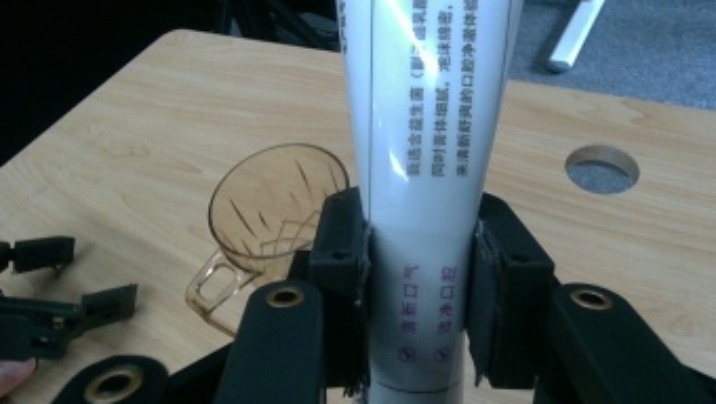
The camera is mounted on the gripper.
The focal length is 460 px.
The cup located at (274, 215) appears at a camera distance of 0.30 m.
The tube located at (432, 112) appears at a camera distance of 0.08 m.
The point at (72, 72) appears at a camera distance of 1.06 m.
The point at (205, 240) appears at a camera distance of 0.37 m.
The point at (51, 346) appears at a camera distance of 0.27 m.
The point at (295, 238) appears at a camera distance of 0.32 m.
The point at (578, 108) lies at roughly 0.38 m from the camera.
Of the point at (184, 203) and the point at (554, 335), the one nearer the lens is the point at (554, 335).
